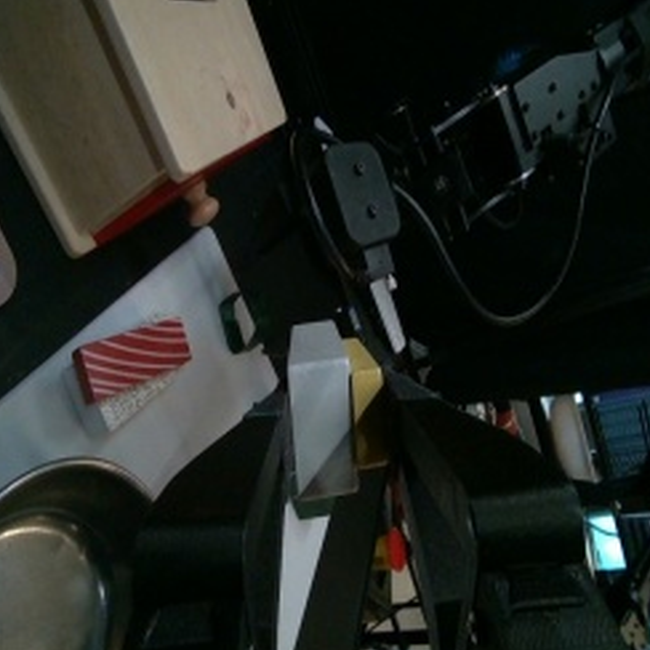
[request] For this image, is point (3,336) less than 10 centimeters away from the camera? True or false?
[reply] False
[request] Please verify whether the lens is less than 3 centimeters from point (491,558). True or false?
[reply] False
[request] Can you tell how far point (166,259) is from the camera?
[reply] About 32.9 centimeters
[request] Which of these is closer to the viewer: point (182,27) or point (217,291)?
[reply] Point (182,27)
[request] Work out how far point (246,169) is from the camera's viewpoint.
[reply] About 45.2 centimeters
